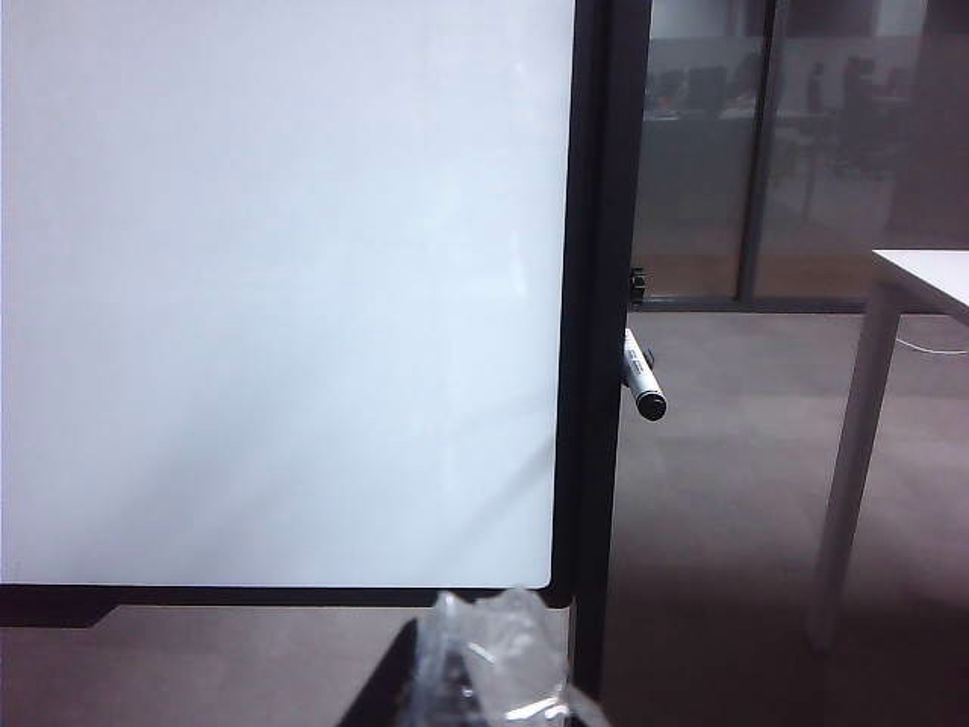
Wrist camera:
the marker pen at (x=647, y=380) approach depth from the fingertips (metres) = 0.27
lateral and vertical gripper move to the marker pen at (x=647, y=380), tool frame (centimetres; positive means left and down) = -9, 13
